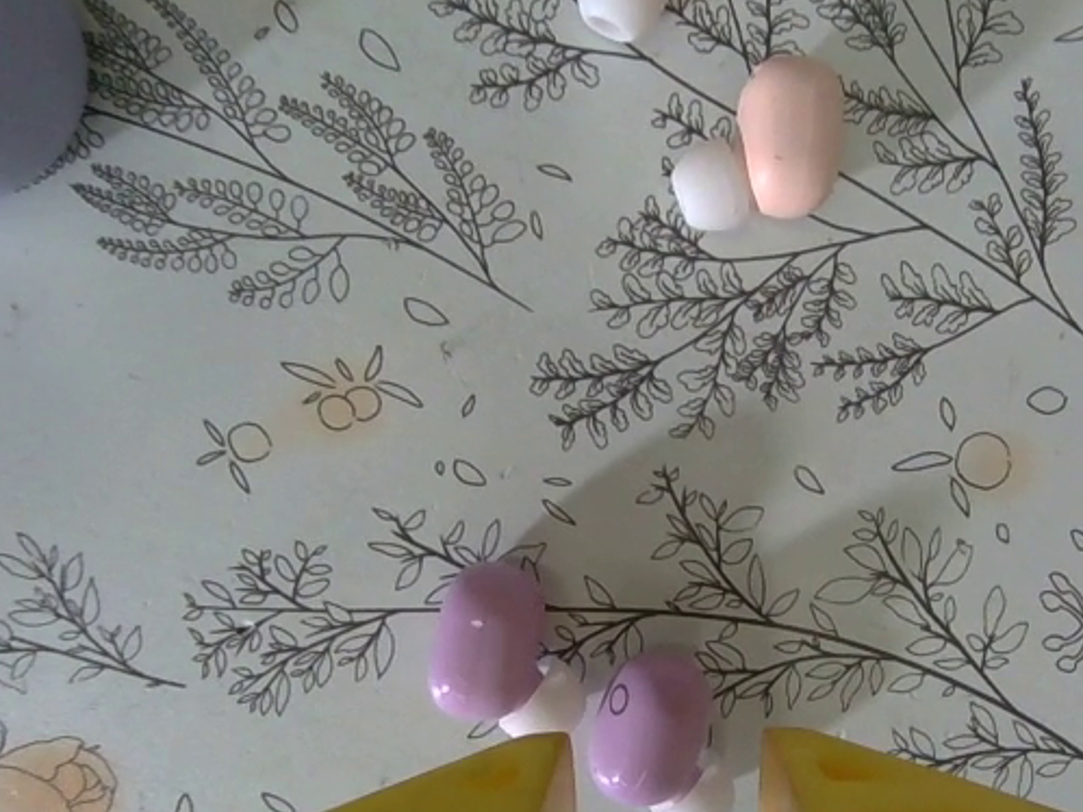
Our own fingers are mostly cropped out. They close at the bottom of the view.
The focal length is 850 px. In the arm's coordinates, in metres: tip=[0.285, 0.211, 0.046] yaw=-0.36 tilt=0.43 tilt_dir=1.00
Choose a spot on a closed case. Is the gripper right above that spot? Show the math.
Closed case: at (3, 42)
Going straight down, the gripper lands at: (653, 713)
Offset right in the picture ≈ -0.072 m
Offset up in the picture ≈ 0.083 m
Picture right, in the arm's axes = (cos(yaw), sin(yaw)) = (cos(-0.36), sin(-0.36)) = (0.936, -0.352)
Picture up, in the arm's axes = (-sin(yaw), cos(yaw)) = (0.352, 0.936)
Move = offset right * picture right + offset up * picture up = -0.072 * (0.936, -0.352) + 0.083 * (0.352, 0.936) = (-0.038, 0.103) m
Target = tip + move = (0.285, 0.211) + (-0.038, 0.103) = (0.247, 0.314) m
Length of the move = sqrt((-0.038)^2 + 0.103^2) = 0.110 m
Lined up (within 0.02 m)? 0.110 >= 0.02, so no
